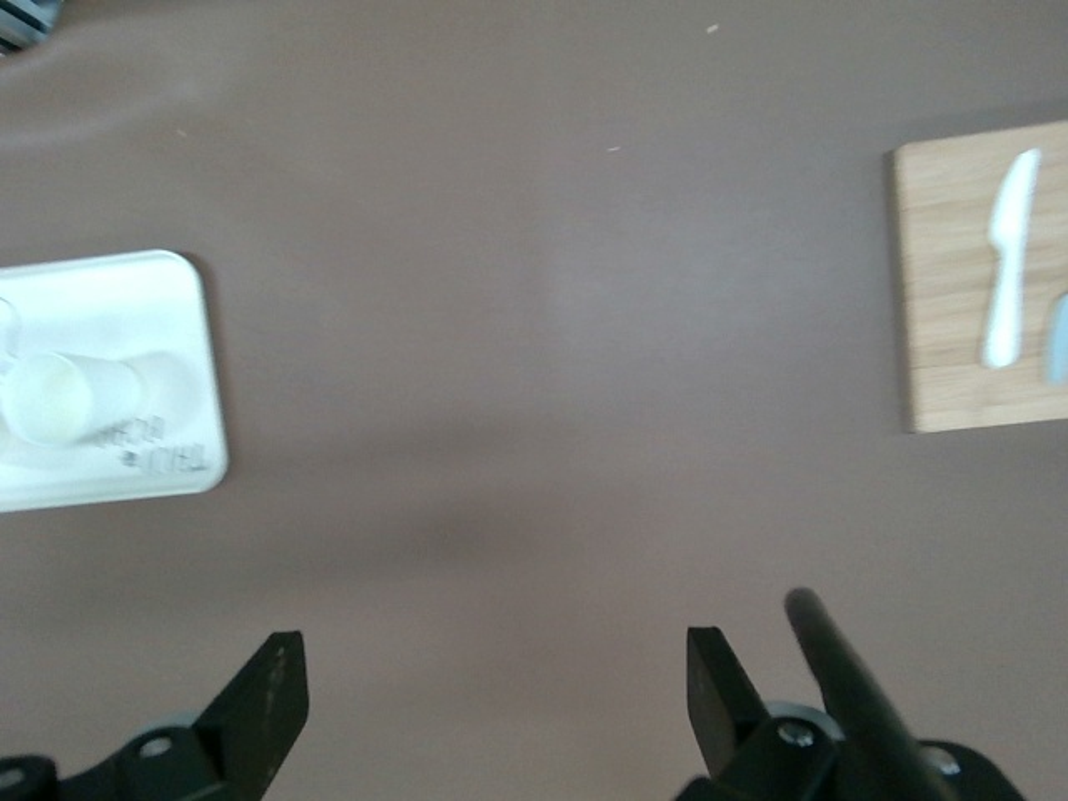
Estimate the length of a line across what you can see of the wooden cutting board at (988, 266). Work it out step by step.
True size ≈ 23.5 cm
Edge pixels: (979, 135), (1000, 423)
Apparent size = √((1000 - 979)² + (423 - 135)²) = 289 px
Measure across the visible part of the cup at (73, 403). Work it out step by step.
True size ≈ 7.1 cm
Edge pixels: (73, 356), (73, 441)
Apparent size = 441 - 356 = 85 px
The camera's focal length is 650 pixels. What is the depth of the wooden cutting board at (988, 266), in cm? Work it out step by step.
Depth = focal length × true size / apparent size = 650 × 23.5 / 289 = 52.9 cm
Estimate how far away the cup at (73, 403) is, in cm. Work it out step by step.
Depth = focal length × true size / apparent size = 650 × 7.1 / 85 = 54.3 cm
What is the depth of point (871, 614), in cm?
56.8
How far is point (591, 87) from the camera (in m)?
0.54
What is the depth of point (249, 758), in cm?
12.0
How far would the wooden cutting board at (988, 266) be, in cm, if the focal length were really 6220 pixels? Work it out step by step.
Depth = focal length × true size / apparent size = 6220 × 23.5 / 289 = 505.8 cm
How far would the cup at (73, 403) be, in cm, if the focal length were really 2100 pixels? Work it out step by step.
Depth = focal length × true size / apparent size = 2100 × 7.1 / 85 = 175.4 cm
